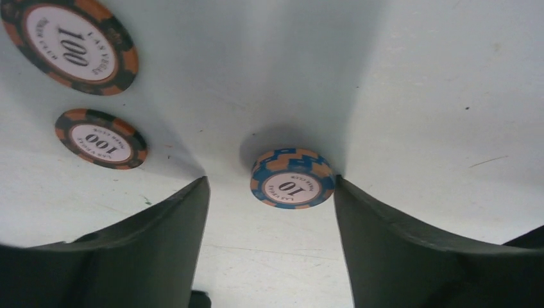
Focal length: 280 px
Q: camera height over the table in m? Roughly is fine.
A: It's 0.09 m up.
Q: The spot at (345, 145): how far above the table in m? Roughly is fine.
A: It's 0.00 m up.
